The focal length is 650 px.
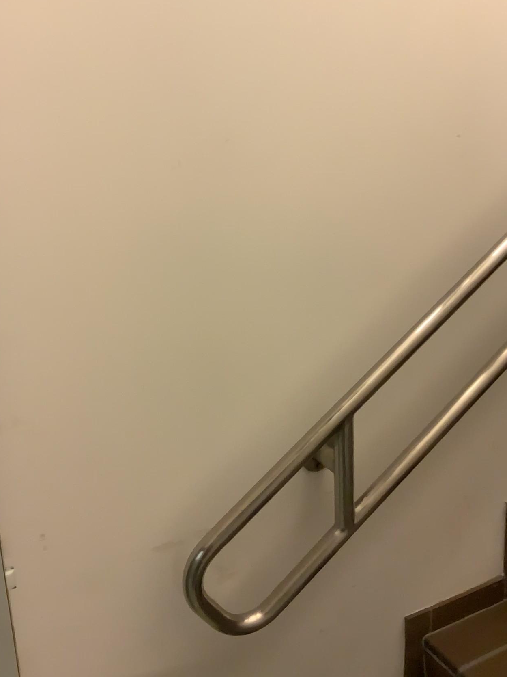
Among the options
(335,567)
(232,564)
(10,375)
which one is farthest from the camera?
(335,567)

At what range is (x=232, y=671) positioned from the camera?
120 cm

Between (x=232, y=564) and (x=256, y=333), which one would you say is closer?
(x=256, y=333)

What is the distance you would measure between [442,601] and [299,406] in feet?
2.01

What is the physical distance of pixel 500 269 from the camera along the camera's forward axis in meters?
1.27

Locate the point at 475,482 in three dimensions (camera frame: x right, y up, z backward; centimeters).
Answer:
(46, -30, -138)

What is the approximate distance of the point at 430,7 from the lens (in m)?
1.07

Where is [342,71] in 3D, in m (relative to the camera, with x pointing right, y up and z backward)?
(0.14, 0.42, -1.02)

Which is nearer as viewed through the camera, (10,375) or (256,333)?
(10,375)

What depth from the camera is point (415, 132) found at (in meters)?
1.11

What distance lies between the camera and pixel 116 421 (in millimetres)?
987

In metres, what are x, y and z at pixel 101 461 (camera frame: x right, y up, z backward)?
(-0.23, -0.19, -0.99)

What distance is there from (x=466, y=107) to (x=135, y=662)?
1110 mm

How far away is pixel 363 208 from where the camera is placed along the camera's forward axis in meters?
1.10

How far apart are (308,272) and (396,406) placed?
34 cm

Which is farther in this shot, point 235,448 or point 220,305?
point 235,448

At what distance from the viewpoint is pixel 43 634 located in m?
1.01

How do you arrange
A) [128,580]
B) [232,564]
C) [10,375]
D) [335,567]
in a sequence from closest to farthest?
[10,375] → [128,580] → [232,564] → [335,567]

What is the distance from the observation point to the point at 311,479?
1.18 m

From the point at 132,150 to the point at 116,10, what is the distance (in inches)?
7.2

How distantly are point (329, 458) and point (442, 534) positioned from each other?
0.41m

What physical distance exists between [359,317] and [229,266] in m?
0.28

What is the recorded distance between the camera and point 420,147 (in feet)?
3.70
